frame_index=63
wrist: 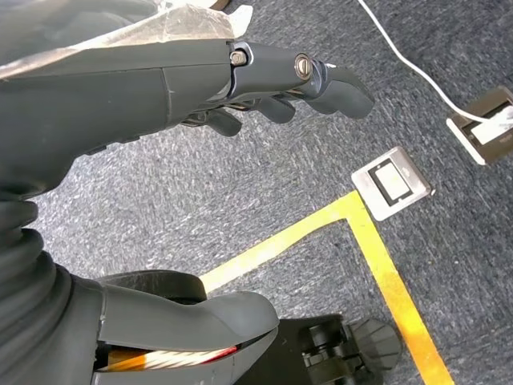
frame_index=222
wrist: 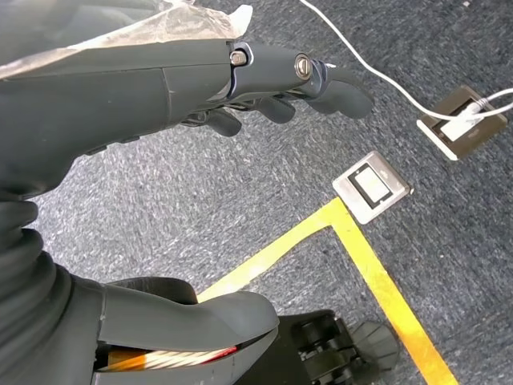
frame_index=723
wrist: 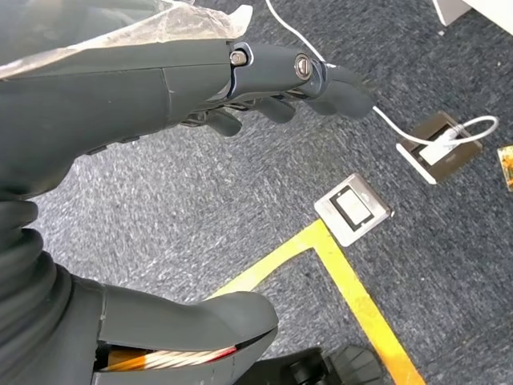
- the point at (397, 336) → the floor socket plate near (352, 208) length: 254 millimetres
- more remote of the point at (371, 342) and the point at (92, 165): the point at (92, 165)
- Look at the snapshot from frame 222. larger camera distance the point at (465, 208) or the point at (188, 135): the point at (188, 135)
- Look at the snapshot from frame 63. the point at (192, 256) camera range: 868 millimetres
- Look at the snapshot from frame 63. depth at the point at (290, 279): 730 millimetres
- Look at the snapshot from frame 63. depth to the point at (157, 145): 1058 millimetres
